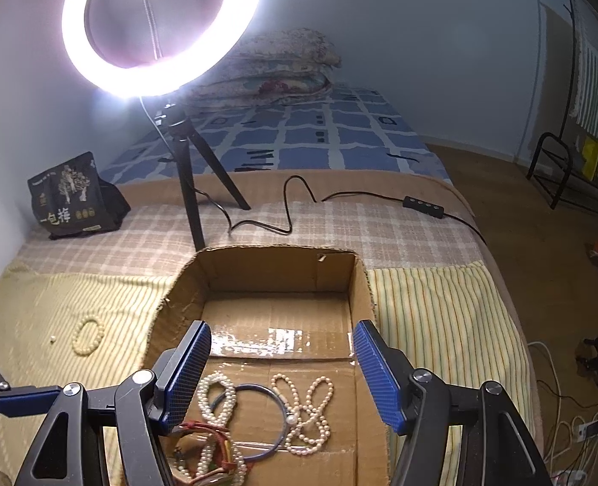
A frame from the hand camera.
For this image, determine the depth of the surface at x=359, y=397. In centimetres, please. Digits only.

18.7

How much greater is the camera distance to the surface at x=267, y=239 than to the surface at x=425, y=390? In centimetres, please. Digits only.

28.4

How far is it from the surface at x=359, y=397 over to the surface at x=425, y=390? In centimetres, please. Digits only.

14.6

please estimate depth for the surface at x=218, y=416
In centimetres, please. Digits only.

17.9

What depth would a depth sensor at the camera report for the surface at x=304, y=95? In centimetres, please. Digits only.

91.3

